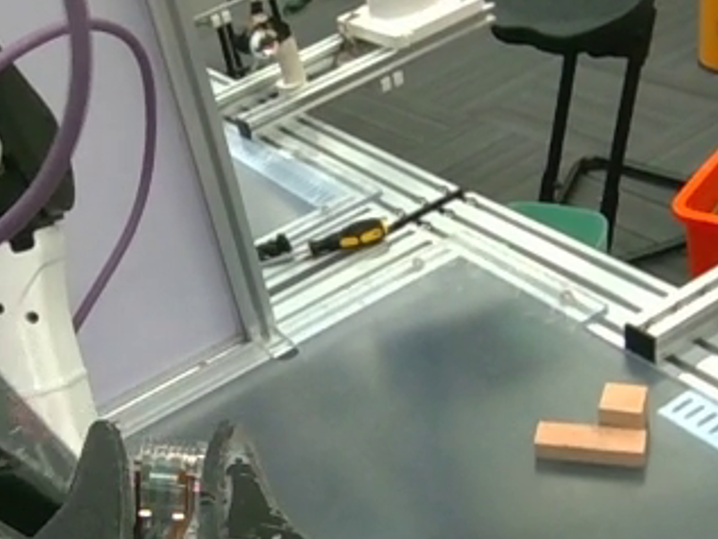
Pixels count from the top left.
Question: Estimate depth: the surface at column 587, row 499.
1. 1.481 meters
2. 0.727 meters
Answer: 2

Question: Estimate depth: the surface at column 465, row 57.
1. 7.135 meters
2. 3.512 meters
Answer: 2

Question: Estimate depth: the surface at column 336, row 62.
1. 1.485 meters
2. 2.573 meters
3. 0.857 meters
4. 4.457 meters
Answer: 1

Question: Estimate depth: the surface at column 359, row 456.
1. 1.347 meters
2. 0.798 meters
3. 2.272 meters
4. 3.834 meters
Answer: 2

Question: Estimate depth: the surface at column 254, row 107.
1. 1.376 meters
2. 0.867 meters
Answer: 1

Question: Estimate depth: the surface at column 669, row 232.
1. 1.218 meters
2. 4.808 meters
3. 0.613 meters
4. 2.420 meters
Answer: 4

